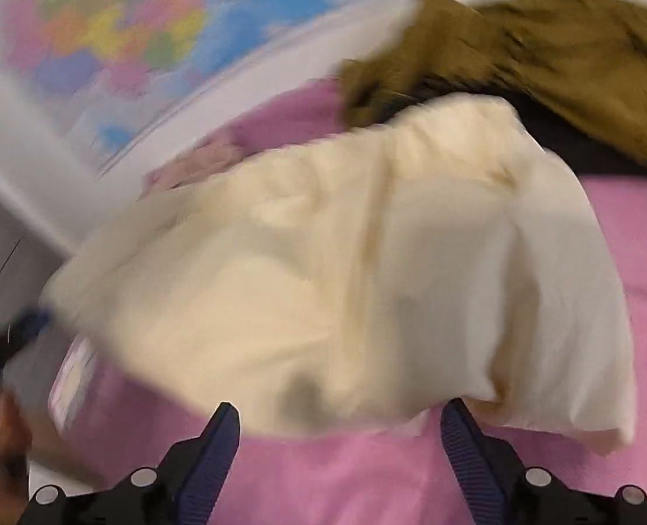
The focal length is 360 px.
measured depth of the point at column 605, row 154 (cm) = 20.4
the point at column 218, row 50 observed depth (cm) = 47.4
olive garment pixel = column 598, row 72
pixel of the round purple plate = not in view
